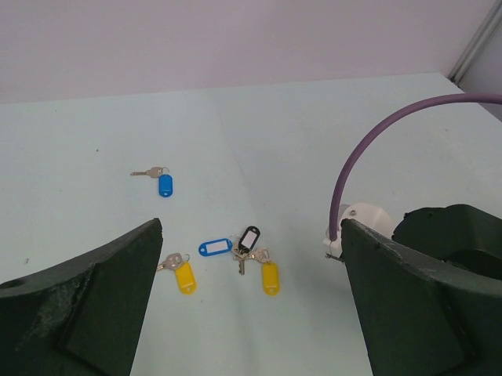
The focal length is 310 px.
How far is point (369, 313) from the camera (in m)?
0.115
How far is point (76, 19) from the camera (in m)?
0.526
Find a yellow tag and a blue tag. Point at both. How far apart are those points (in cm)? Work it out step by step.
Yellow tag: at (269, 269), depth ~ 42.4 cm
Blue tag: at (222, 246), depth ~ 44.1 cm
Difference across the image ~ 7.3 cm
Depth difference = 44.1 - 42.4 = 1.7 cm
Distance = sqrt(difference across the image**2 + depth difference**2) = sqrt(7.3**2 + 1.7**2) = 7.5 cm
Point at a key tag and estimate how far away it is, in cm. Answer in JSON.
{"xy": [165, 179], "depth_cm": 50.8}
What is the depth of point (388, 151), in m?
0.625
